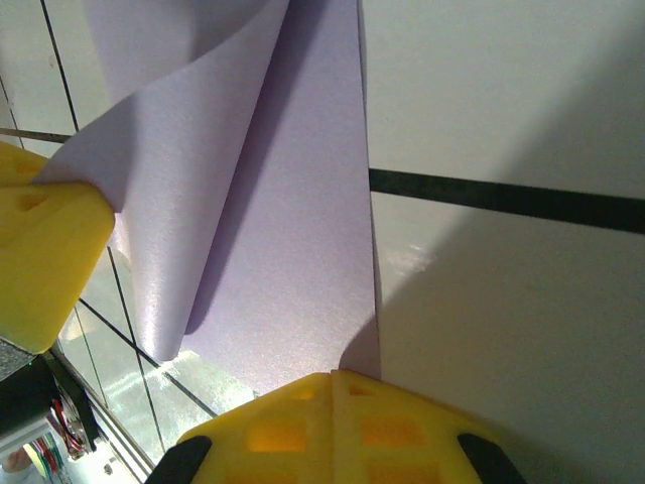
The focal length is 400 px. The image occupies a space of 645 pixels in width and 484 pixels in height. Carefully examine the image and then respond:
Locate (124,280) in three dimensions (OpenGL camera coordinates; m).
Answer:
(-0.088, -0.015, -0.176)

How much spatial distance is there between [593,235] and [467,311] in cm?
2.2

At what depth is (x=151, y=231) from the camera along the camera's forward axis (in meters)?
0.099

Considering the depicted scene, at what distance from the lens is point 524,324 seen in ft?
0.190

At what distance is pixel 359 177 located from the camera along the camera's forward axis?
0.070 m

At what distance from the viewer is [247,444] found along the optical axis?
6.4 centimetres

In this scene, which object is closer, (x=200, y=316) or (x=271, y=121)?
(x=271, y=121)

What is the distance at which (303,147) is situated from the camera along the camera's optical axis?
7.7cm

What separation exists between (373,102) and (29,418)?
47.5 centimetres

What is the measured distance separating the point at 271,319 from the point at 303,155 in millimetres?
46

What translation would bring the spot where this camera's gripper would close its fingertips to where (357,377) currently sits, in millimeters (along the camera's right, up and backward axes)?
(5, 6, 8)

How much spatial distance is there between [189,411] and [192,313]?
0.203ft

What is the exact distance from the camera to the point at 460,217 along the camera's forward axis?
60 mm

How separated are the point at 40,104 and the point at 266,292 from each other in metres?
0.157

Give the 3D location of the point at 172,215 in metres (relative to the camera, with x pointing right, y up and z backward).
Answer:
(-0.035, 0.007, -0.093)

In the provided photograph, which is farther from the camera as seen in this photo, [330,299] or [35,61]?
[35,61]

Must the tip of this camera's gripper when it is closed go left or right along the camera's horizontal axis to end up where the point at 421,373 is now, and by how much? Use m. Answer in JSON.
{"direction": "right", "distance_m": 0.017}

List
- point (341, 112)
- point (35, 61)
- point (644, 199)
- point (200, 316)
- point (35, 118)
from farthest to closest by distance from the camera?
point (35, 118), point (35, 61), point (200, 316), point (341, 112), point (644, 199)

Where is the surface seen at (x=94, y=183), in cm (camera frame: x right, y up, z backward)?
(-5.5, 1.5, -9.5)

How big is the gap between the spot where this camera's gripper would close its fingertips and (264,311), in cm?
2.7

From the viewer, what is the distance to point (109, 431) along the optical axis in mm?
321

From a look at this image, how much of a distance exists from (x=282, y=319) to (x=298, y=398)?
0.086ft

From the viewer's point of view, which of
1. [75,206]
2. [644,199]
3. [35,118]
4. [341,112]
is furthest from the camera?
[35,118]

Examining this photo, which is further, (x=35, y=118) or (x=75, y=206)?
(x=35, y=118)

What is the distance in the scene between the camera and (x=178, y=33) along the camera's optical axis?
91 mm

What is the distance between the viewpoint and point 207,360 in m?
0.141

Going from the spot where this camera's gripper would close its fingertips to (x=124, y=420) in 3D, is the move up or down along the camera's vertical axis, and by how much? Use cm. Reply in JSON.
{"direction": "down", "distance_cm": 8.6}
